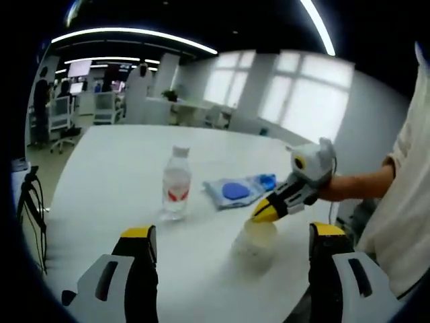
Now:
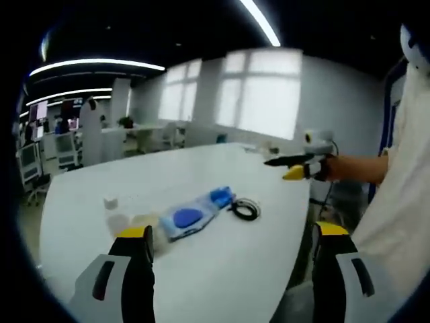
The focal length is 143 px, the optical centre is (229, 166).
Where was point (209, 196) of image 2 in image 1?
[258, 177]
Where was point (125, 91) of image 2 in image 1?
[172, 67]
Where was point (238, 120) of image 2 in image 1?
[282, 118]
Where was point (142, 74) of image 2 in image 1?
[193, 54]
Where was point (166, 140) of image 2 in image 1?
[209, 121]
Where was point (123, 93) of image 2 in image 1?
[170, 68]
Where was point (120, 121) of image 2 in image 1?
[165, 93]
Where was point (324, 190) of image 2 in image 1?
[347, 208]
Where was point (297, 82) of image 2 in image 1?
[345, 93]
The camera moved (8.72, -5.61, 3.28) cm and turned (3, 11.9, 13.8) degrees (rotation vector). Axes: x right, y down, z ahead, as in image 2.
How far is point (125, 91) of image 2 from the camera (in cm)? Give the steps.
In image 1: (172, 67)
Lens distortion: too large to triangulate
Depth by eye ≈ 386.6 cm
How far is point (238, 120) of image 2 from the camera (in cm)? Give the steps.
In image 1: (282, 118)
Lens distortion: too large to triangulate
Depth by eye ≈ 270.7 cm
